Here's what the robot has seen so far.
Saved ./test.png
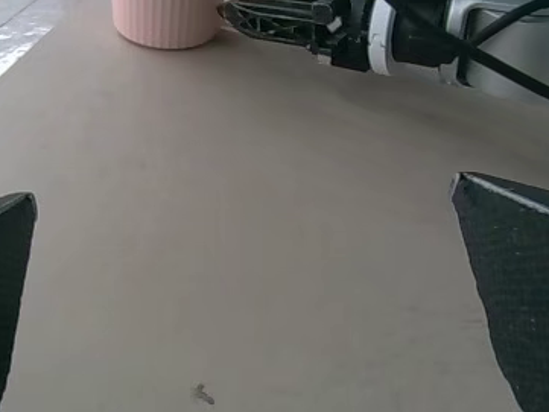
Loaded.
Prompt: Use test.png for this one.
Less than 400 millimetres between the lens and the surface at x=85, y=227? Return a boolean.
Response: True

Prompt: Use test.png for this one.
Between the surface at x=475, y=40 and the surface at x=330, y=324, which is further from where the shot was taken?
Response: The surface at x=475, y=40

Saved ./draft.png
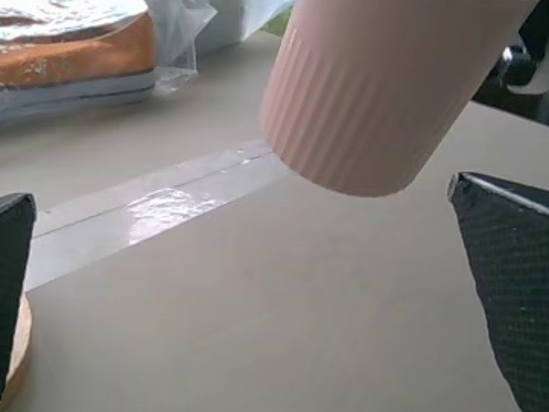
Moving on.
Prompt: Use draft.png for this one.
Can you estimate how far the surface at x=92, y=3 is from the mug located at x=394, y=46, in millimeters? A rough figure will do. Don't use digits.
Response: Three hundred sixty millimetres

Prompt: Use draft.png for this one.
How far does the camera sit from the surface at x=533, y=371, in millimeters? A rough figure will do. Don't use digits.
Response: Eighty-four millimetres

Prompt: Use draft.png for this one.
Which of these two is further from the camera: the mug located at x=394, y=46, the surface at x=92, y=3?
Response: The surface at x=92, y=3

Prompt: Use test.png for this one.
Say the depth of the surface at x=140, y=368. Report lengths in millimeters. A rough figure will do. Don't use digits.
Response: Two hundred twenty-one millimetres

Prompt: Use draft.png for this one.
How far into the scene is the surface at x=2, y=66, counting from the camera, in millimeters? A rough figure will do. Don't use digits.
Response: Four hundred millimetres

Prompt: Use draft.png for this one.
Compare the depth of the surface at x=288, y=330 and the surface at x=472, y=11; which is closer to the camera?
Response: The surface at x=472, y=11

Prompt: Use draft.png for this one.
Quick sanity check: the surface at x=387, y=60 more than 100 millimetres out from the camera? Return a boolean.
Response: True

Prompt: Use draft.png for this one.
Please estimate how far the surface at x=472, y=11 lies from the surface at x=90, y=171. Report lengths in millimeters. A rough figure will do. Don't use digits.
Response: Two hundred sixty-five millimetres

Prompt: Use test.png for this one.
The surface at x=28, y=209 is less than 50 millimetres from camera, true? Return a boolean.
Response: False

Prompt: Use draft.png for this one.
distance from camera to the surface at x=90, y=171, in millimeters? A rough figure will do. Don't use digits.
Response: Three hundred eighty-four millimetres

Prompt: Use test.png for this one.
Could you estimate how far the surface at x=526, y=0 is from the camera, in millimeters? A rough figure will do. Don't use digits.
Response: Three hundred seven millimetres

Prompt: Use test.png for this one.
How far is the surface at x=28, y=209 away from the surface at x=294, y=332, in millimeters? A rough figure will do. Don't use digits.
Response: One hundred sixty-six millimetres

